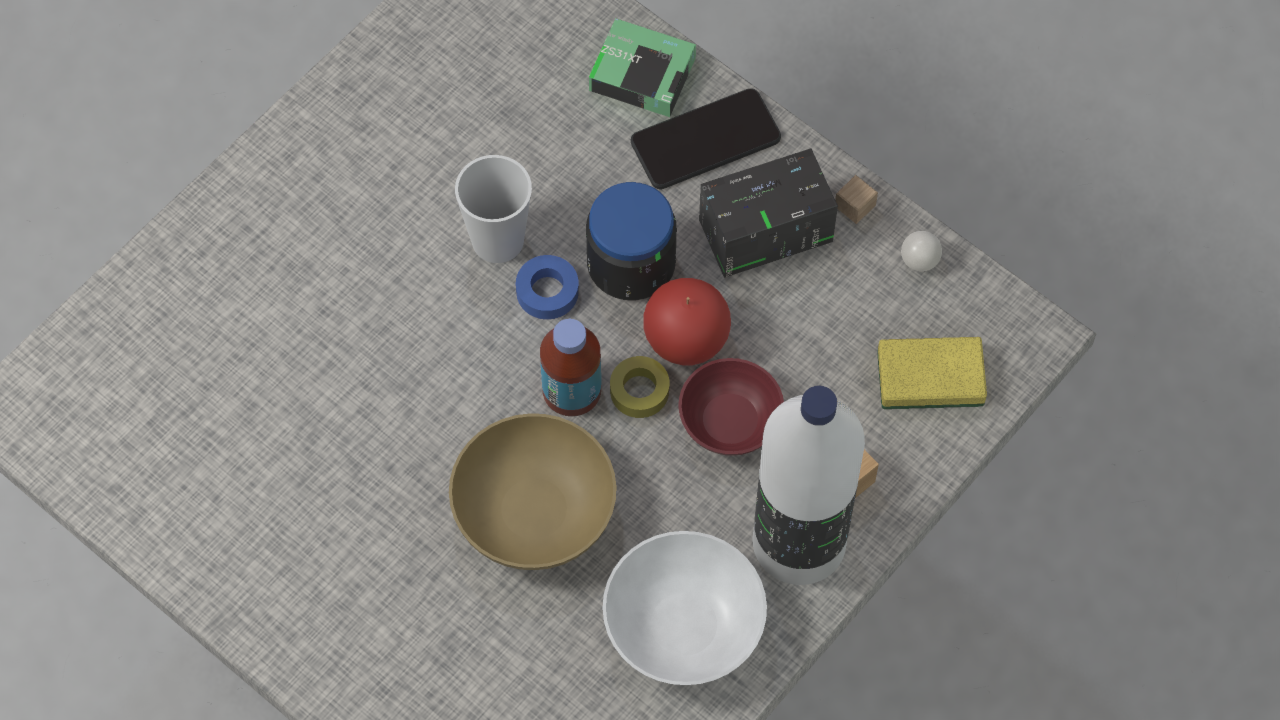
Prompt: How far from the camera would you say the bottle at (807, 486) is?
A) 1.27 metres
B) 0.66 metres
C) 0.35 metres
D) 2.43 metres
Response: D)

Prompt: Estimate the distance between the camera and pixel (744, 243).
A) 4.37 metres
B) 2.73 metres
Response: B)

Prompt: Estimate the distance between the camera and pixel (1037, 487).
A) 3.36 metres
B) 5.86 metres
Response: A)

Prompt: distance from the block at (856, 199) to the box at (642, 67)?
A) 0.26 metres
B) 0.14 metres
Response: A)

Prompt: Report the depth value at pixel (983, 591).
A) 1.54 metres
B) 3.30 metres
Response: B)

Prompt: how far between pixel (766, 545) and the bottle at (807, 486)
A) 0.18 metres
B) 0.09 metres
Response: A)

